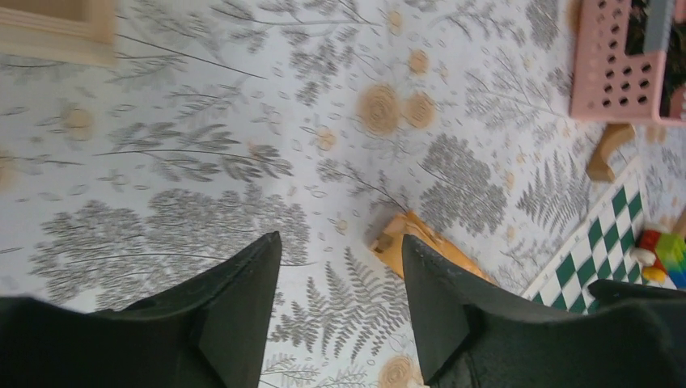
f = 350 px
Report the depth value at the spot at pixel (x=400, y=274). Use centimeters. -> Approx. 27.0 cm.
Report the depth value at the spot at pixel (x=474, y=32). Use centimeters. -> Approx. 31.0 cm.
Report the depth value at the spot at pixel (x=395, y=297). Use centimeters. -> Approx. 30.6 cm.
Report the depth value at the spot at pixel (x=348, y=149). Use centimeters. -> Approx. 26.1 cm.
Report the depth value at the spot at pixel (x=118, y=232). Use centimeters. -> Approx. 19.5 cm.
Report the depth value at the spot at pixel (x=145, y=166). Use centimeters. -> Approx. 19.7 cm.
